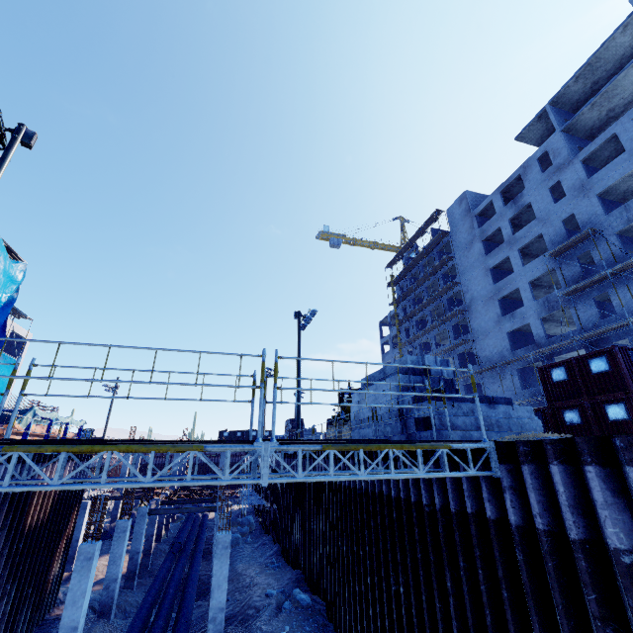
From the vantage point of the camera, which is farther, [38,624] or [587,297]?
[587,297]

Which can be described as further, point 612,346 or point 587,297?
point 587,297

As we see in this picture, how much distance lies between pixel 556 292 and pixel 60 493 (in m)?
36.8

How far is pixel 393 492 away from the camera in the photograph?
8.66 m

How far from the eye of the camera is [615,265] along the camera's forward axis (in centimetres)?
2489

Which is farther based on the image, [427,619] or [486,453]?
[427,619]

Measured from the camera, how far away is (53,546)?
49.3 ft

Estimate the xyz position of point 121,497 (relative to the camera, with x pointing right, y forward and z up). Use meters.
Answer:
(-17.83, 28.89, -16.48)

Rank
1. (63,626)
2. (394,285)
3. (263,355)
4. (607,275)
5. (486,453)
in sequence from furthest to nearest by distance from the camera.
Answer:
(394,285)
(607,275)
(63,626)
(486,453)
(263,355)

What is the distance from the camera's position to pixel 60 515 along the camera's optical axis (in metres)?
15.5

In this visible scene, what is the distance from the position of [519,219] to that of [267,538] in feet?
134

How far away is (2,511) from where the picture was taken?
1105 centimetres

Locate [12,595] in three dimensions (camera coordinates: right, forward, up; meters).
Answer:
(-11.61, 12.08, -10.66)

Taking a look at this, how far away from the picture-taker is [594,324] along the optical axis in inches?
1019

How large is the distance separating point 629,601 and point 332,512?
1089 centimetres

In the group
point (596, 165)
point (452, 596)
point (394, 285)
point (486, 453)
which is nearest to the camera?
point (486, 453)

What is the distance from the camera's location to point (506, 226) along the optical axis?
116 ft

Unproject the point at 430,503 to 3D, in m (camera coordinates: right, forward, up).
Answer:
(2.61, 7.23, -4.28)

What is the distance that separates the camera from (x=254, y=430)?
232 feet

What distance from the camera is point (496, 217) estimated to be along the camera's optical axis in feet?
122

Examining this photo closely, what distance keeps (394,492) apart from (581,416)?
1709 cm

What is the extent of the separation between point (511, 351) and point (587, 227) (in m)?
13.4

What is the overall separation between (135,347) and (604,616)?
700cm
